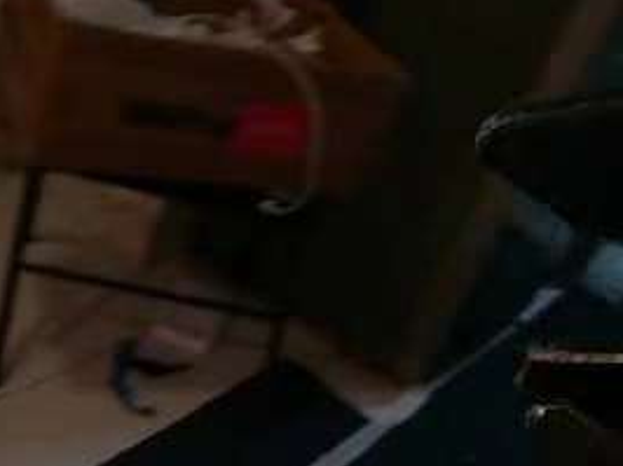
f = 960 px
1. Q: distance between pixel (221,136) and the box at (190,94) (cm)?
Best guess: 6.9 cm.
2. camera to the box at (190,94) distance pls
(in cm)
Its depth is about 105.4 cm.
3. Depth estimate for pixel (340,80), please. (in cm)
Looks like 112.2 cm.
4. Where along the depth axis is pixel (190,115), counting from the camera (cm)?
It's 107.0 cm away.
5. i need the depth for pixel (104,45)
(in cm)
Roughly 98.7 cm.
